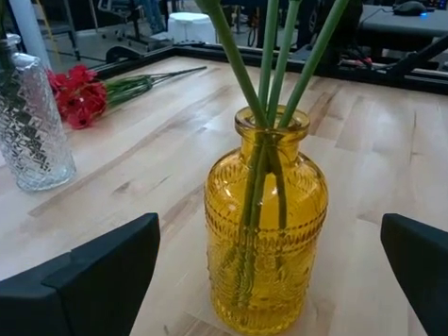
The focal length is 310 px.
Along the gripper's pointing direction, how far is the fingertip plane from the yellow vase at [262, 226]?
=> 23 mm.
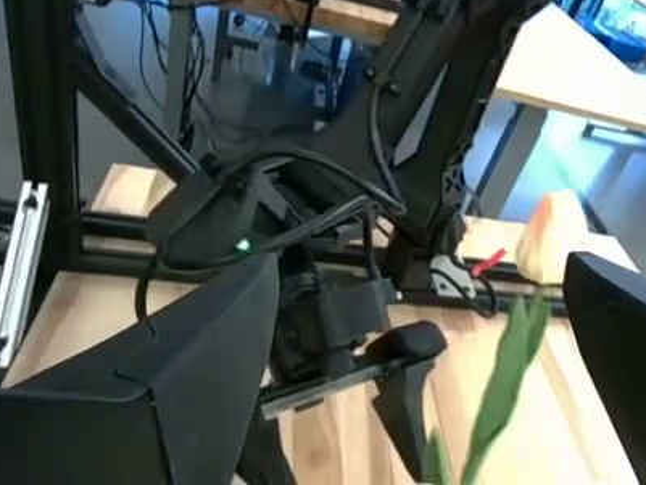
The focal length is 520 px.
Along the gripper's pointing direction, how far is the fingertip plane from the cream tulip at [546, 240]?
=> 135 mm.
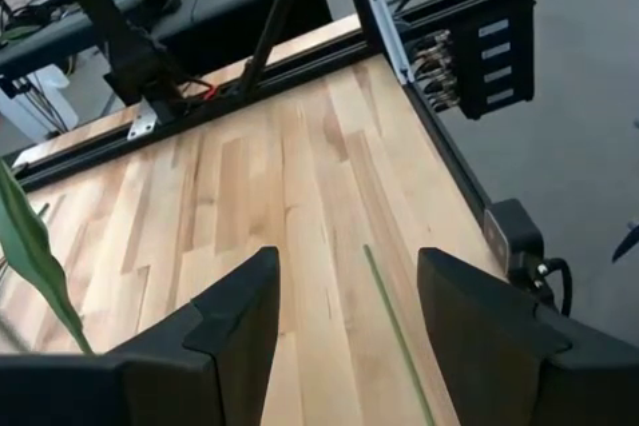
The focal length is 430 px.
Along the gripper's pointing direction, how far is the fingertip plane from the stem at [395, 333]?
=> 195 mm.
